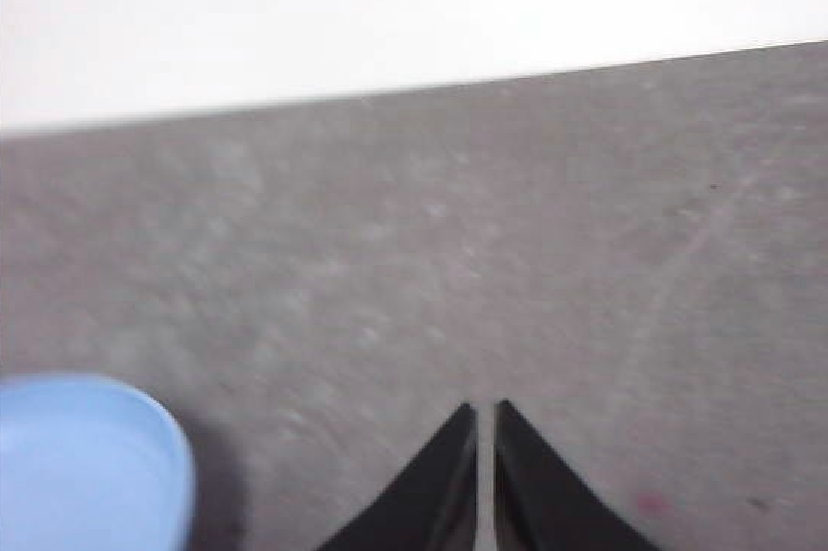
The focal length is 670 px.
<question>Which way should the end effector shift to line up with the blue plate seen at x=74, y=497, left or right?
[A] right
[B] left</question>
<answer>B</answer>
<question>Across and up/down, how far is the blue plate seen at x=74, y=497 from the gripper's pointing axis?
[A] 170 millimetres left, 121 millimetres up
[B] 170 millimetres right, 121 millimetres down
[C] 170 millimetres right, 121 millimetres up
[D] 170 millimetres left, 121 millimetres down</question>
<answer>D</answer>
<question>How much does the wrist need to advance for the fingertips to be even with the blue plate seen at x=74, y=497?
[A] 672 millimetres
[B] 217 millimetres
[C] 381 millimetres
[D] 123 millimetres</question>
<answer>D</answer>
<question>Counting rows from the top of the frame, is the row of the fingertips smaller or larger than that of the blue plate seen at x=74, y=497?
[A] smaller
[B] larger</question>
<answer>A</answer>
